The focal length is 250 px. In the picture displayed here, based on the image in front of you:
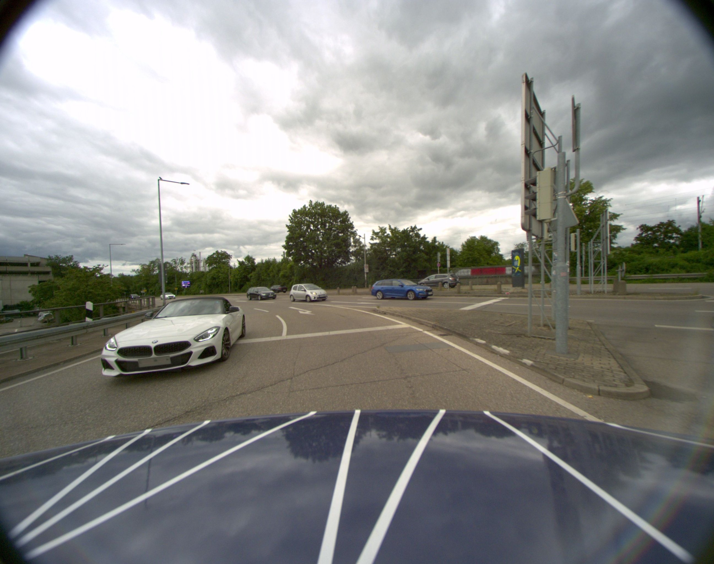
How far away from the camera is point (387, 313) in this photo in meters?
10.5

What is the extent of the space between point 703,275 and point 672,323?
1985 cm

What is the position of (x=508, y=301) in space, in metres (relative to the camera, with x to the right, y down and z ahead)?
(7.79, 0.84, 13.05)

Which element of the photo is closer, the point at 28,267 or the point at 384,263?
the point at 384,263

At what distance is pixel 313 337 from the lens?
771 centimetres

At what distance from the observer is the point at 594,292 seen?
13.3 metres

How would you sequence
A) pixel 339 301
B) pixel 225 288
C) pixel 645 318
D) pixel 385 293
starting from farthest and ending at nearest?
pixel 225 288
pixel 339 301
pixel 385 293
pixel 645 318

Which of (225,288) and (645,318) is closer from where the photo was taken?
(645,318)

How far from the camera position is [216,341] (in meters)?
4.82

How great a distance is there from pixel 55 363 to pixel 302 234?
3734 cm

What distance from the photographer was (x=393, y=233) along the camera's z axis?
38.0m

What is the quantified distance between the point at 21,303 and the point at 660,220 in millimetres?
138578

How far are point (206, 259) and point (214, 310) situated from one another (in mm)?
81429

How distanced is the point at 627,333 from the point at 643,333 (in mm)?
283

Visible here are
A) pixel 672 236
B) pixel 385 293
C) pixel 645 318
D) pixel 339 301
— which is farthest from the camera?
pixel 672 236

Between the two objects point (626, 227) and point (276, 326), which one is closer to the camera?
point (276, 326)

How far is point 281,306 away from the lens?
716 inches

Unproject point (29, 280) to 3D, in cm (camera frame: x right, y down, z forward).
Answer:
(-9379, -130, 7144)

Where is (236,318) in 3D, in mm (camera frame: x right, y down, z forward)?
(-3388, 946, 6968)

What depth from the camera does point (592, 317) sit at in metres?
8.12

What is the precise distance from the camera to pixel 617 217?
23.3m

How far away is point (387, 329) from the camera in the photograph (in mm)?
7661

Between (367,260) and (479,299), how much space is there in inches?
1075
